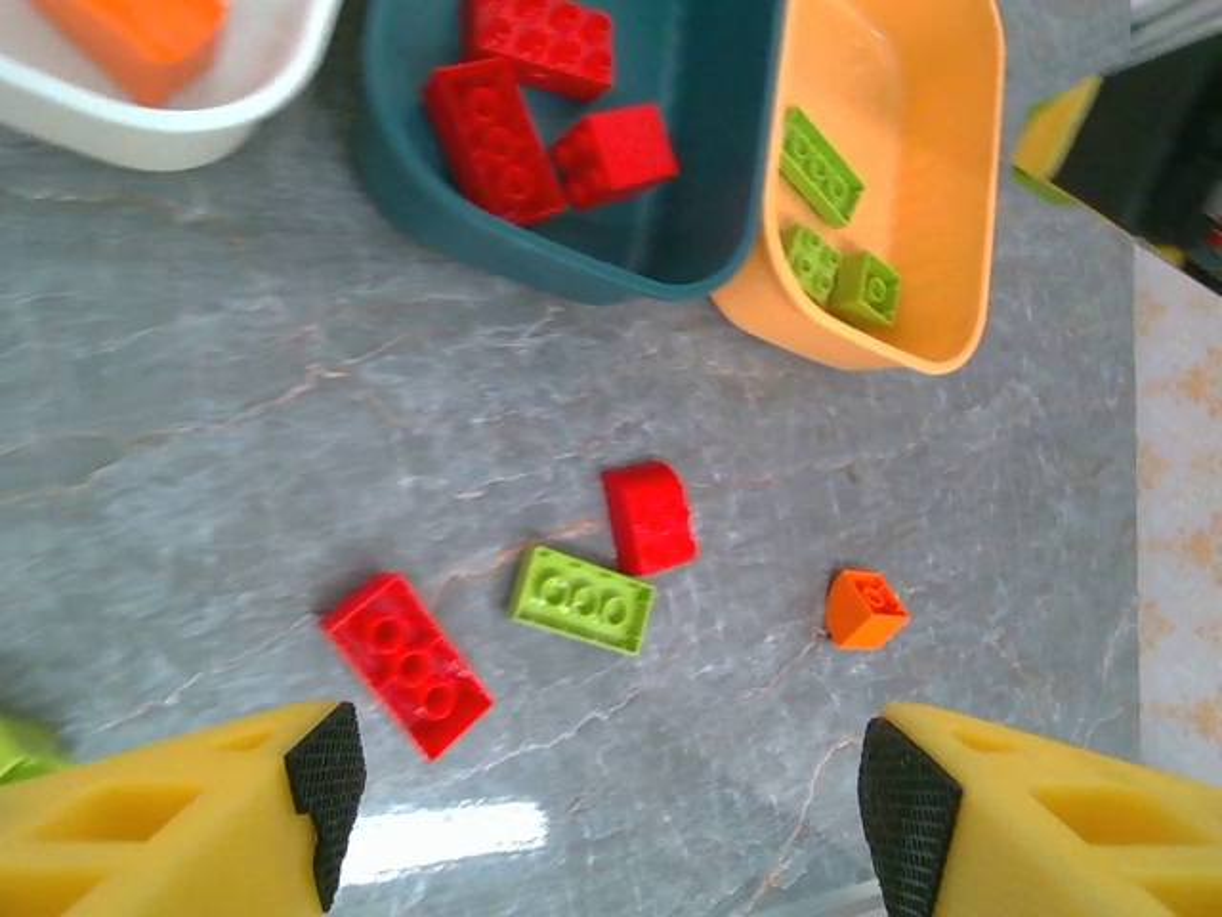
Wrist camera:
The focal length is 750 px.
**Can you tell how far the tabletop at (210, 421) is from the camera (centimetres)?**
Estimated at 25.9 cm.

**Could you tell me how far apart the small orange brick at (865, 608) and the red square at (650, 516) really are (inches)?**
I get 5.6 in.

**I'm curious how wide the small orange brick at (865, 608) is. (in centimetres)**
Close to 4.3 cm.

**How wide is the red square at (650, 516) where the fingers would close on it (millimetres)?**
Roughly 37 mm.

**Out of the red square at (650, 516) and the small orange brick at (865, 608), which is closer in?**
The red square is closest.

